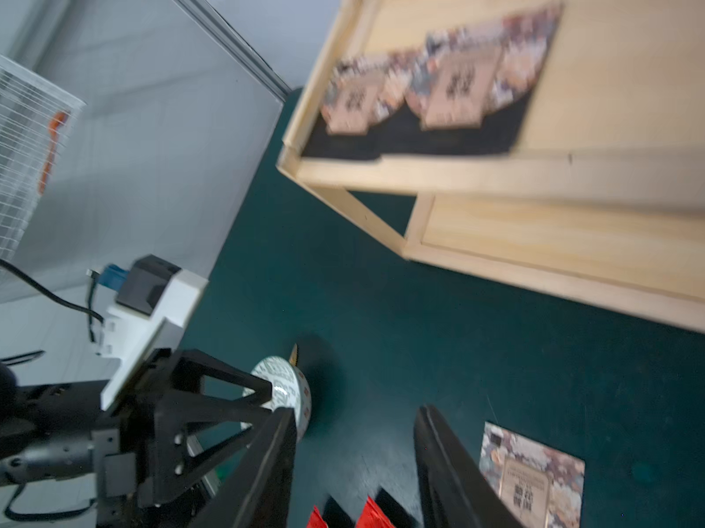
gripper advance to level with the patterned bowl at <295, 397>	19.3 centimetres
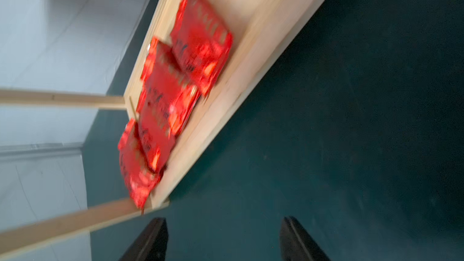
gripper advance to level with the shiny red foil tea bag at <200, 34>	10.7 centimetres
